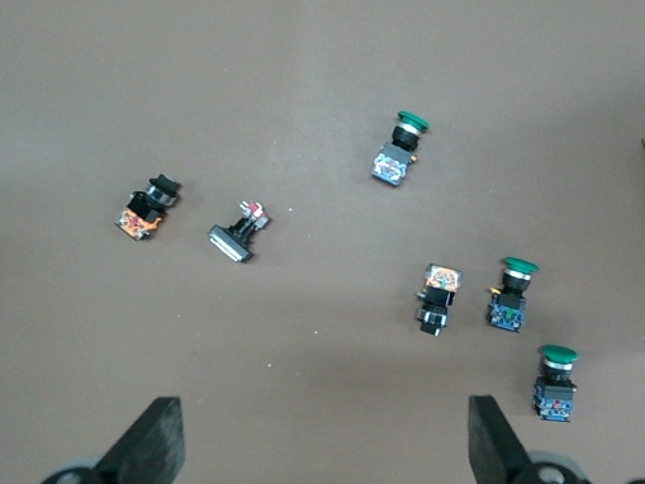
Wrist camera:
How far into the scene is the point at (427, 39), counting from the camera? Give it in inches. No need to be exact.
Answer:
21in
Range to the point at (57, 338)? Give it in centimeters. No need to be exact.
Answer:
60cm
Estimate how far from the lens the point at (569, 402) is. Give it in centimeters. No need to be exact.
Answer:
52cm
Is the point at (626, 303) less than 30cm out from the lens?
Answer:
Nope
